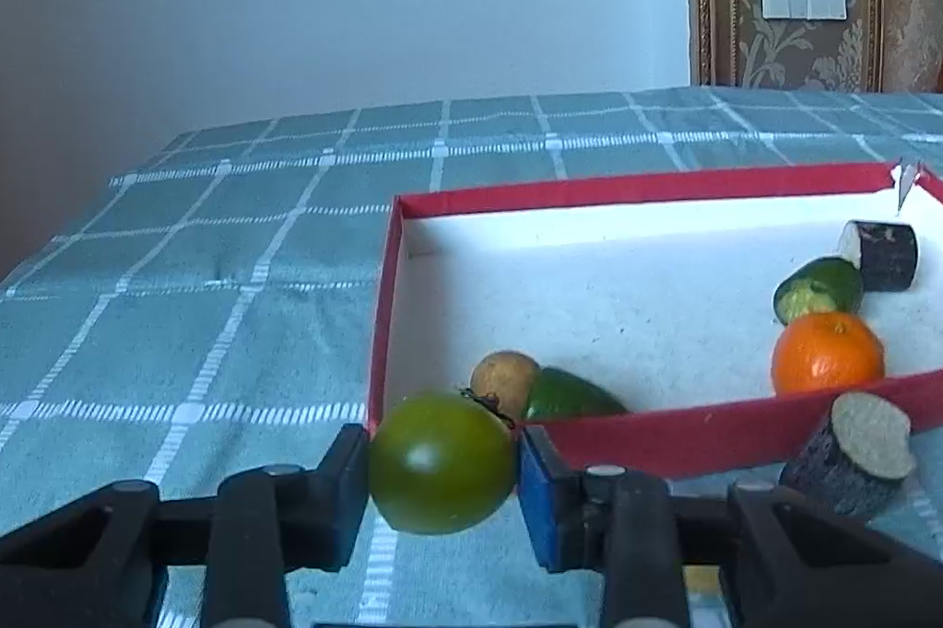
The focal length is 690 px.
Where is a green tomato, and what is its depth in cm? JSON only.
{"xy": [443, 469], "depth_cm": 13.3}
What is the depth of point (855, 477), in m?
0.166
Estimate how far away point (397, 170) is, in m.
0.509
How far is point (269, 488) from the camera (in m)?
0.093
